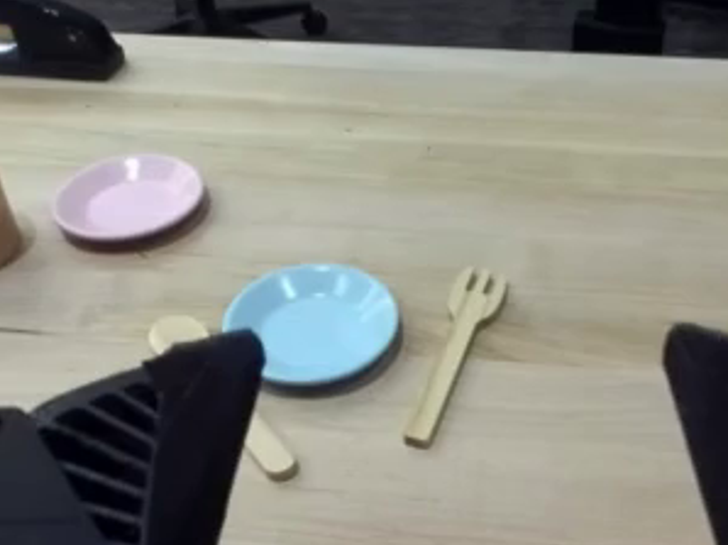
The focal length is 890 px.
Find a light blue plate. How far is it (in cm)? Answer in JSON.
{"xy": [318, 309], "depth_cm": 42.1}
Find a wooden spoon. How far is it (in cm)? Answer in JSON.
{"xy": [477, 296], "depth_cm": 42.9}
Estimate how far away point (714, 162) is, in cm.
52.8
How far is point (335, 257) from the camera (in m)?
0.461
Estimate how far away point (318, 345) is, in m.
0.402
